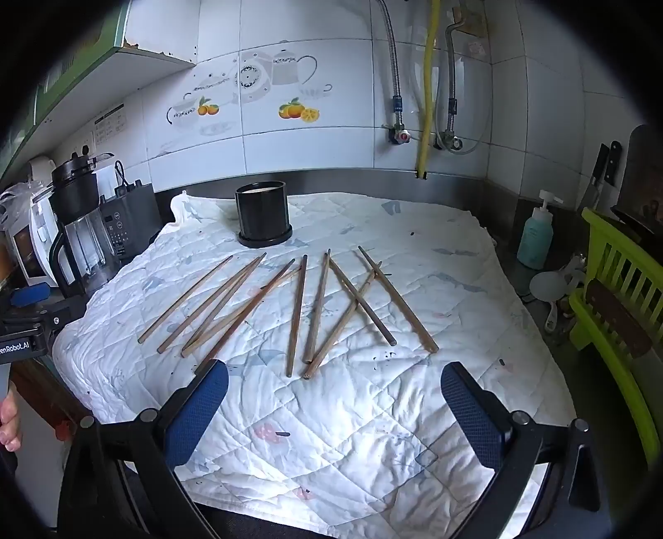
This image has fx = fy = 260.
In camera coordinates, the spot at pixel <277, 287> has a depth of 0.361 m.
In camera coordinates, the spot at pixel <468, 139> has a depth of 0.525 m.
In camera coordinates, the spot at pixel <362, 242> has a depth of 0.483 m.
